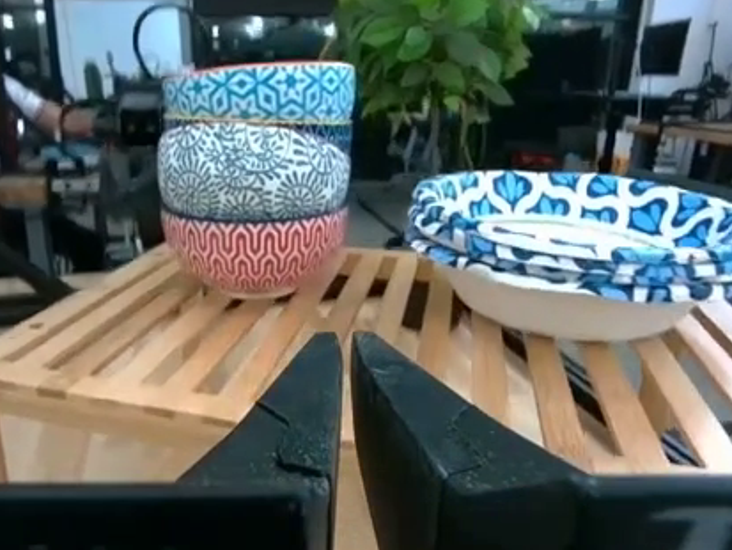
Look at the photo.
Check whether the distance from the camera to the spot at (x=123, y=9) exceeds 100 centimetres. yes
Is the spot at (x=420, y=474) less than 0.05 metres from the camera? no
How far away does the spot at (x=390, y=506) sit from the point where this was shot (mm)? 79 millimetres.
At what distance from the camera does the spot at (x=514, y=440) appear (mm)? Its depth is about 69 millimetres.
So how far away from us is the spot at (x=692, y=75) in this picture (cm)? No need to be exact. I'd say 410 centimetres.
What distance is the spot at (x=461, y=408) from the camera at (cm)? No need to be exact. About 8 centimetres.
